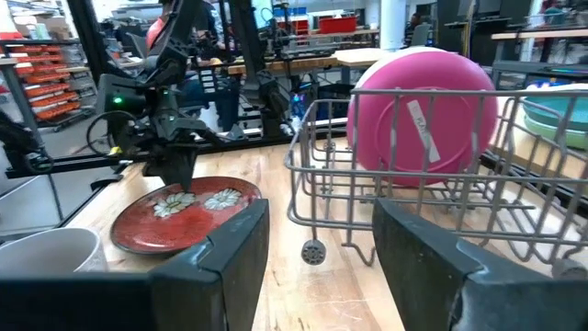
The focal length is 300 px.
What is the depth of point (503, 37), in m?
3.301
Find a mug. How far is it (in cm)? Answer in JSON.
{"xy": [60, 251], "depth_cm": 28.1}
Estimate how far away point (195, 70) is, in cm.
251.8
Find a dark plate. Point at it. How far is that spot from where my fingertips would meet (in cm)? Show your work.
Where the fingertips would meet: at (321, 216), depth ≈ 10.9 cm
Dark plate: at (170, 219), depth ≈ 43.5 cm
Forward = object depth − fingertip depth = 43.5 − 10.9 = 32.6 cm
Right of the fingertips ≈ -18.8 cm
Down from the fingertips ≈ 6.0 cm
Straight-line distance = √(forward² + right² + down²) = √(32.6² + (-18.8)² + 6.0²) = 38.1 cm
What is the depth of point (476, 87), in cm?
33.2
